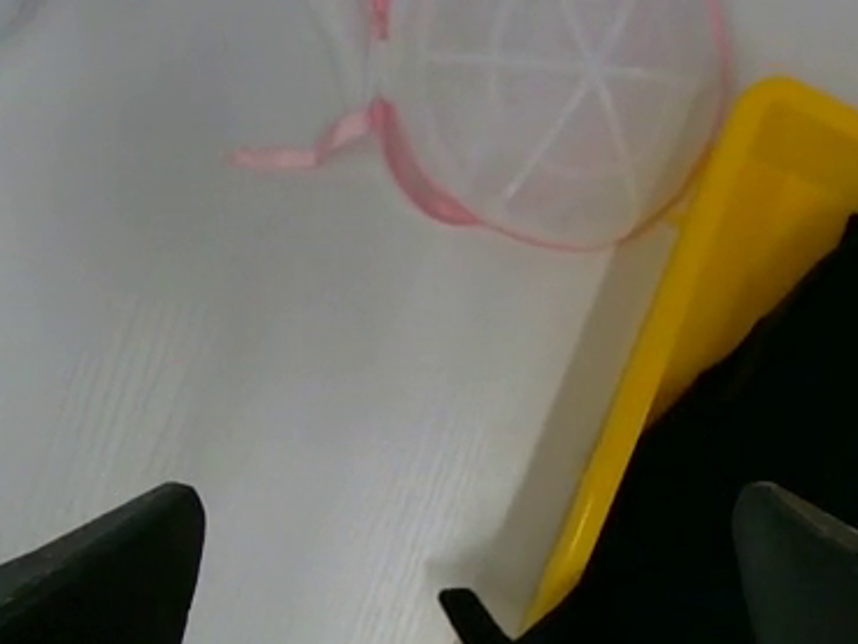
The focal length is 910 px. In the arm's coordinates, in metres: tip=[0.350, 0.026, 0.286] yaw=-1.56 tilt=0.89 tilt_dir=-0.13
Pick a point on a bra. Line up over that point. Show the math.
Bra: at (838, 438)
Spot straight below the gripper: (374, 418)
Gap right in the picture ≈ 0.195 m
Gap up in the picture ≈ -0.006 m
Picture right, in the arm's axes = (cos(yaw), sin(yaw)) = (cos(-1.56), sin(-1.56)) = (0.011, -1.000)
Picture up, in the arm's axes = (-sin(yaw), cos(yaw)) = (1.000, 0.011)
Move = gap right · picture right + gap up · picture up = 0.195 · (0.011, -1.000) + (-0.006) · (1.000, 0.011) = (-0.004, -0.195) m
Target = tip + move = (0.350, 0.026) + (-0.004, -0.195) = (0.346, -0.169) m
Distance to move = √((-0.004)² + (-0.195)²) = 0.195 m
Lined up already (within 0.02 m)? 0.195 ≥ 0.02, so no
